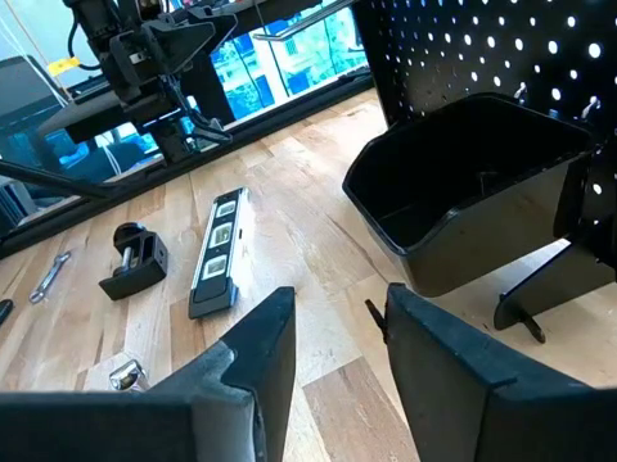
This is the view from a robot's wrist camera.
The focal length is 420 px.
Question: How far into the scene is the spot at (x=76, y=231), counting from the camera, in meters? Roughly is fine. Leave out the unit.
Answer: 0.65

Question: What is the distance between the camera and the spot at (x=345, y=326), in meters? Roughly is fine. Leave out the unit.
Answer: 0.29

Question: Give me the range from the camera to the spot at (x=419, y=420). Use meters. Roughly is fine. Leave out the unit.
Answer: 0.08

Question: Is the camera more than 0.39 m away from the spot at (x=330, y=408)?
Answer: No.

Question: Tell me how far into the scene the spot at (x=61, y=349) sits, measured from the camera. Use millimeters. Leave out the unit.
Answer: 390

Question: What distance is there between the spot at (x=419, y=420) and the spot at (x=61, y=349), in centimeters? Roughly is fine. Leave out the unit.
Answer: 41

